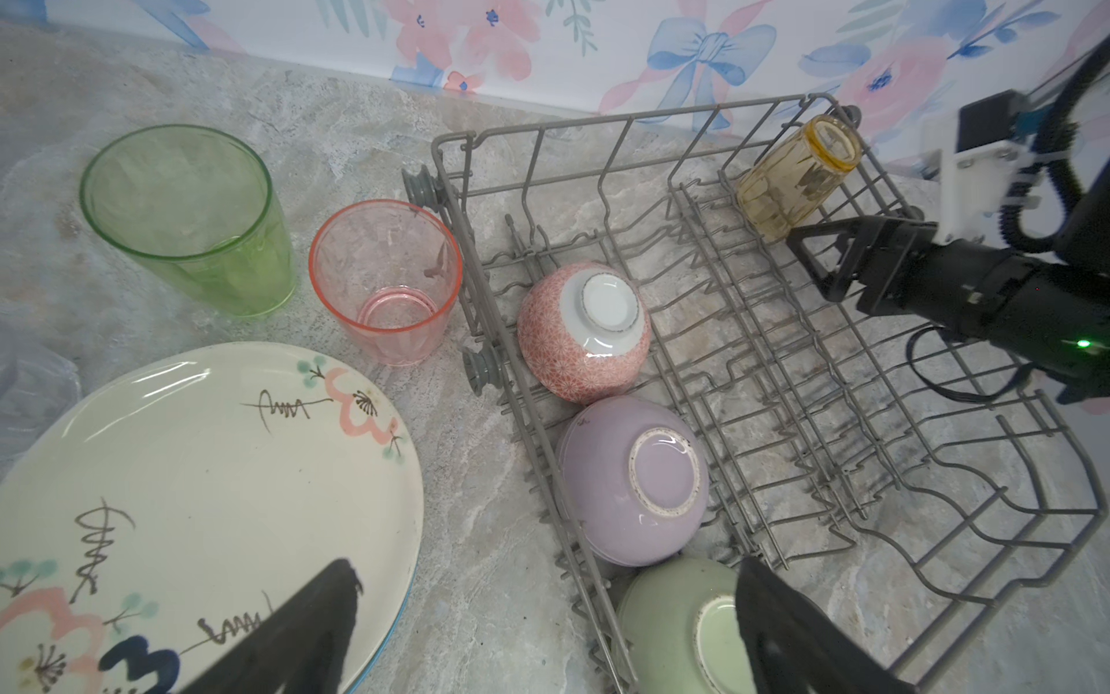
Horizontal centring requires the cream floral plate near (233, 468) to move toward the right.
Horizontal move in the image needed to bring the lilac bowl near (630, 451) to the cream floral plate near (233, 468): left.
With the cream floral plate near (233, 468) as the reference, the pink patterned bowl near (583, 324) lies to the right in the picture.
Carrying the lilac bowl near (630, 451) to the green tumbler means a horizontal move to the left in the frame.
Vertical direction of the green tumbler from the lilac bowl near (630, 451) in the frame: up
the on-screen vertical direction for getting the green tumbler to the pink patterned bowl near (583, 324) is down
In image terms, the vertical direction the cream floral plate near (233, 468) must move to reach the green tumbler is up.
